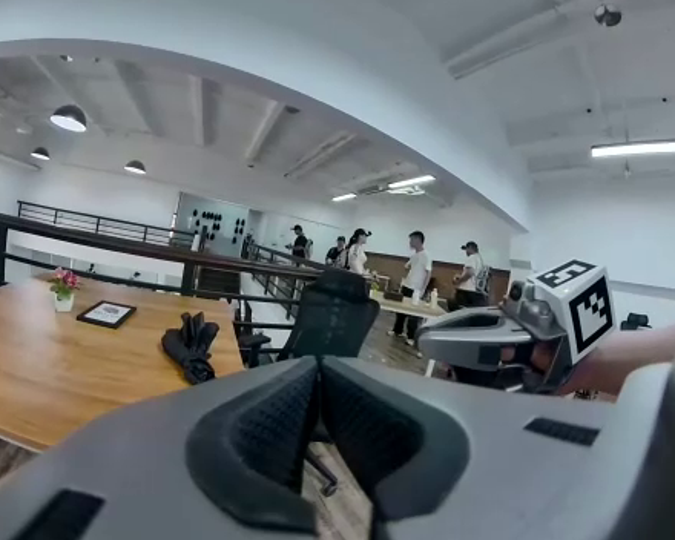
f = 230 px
[request] Checking: how far is the surface at x=480, y=148 from my camera right now in m? Answer in JSON.
[reply] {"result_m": 2.44}
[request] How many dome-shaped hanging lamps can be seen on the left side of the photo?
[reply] Three lamps
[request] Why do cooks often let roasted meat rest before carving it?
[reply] Resting helps the meat hold on to its juices when it is cut.
[request] Okay, the surface at x=154, y=62 versus the surface at x=233, y=111: which one's closer to the camera? Answer in JSON.
[reply] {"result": "surface at x=154, y=62"}
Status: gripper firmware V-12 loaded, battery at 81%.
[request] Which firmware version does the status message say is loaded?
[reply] V-12
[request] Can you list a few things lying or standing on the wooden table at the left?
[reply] Potted flowers, a framed sheet, black gloves
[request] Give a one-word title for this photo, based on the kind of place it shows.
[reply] Office
[request] Work out whether the point at x=192, y=349 or the surface at x=436, y=89 is the more distant one. Answer in JSON.
[reply] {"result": "surface at x=436, y=89"}
